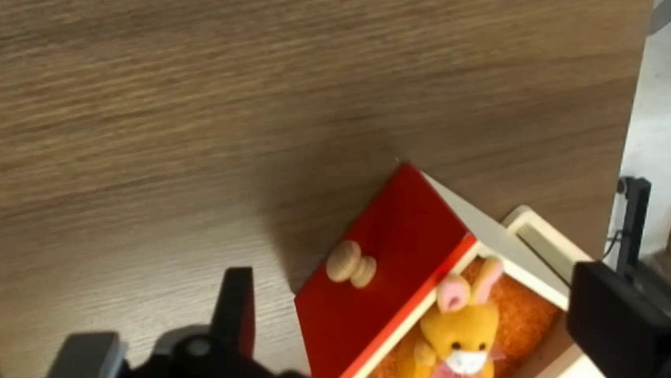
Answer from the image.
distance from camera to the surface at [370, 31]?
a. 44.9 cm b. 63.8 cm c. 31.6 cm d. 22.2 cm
c
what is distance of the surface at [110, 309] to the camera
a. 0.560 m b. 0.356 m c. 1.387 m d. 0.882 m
b
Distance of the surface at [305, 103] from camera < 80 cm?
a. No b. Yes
b
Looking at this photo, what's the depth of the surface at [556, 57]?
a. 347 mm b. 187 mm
a
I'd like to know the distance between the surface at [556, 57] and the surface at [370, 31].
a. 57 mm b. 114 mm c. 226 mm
b
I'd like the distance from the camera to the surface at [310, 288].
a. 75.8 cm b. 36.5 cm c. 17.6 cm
b
